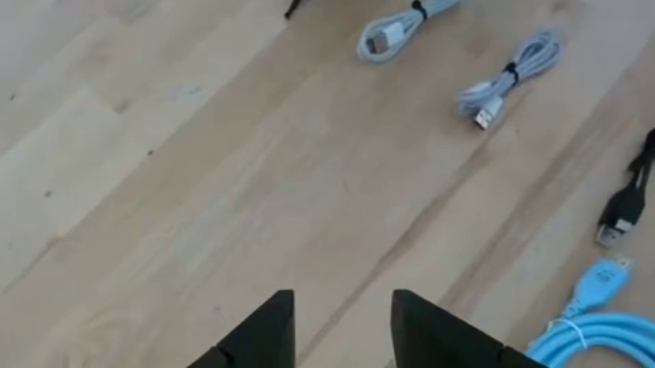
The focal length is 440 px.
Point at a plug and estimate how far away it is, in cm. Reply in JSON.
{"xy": [603, 279], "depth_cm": 28.0}
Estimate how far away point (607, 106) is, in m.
0.33
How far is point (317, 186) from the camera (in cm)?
32.9
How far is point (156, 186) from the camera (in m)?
0.34
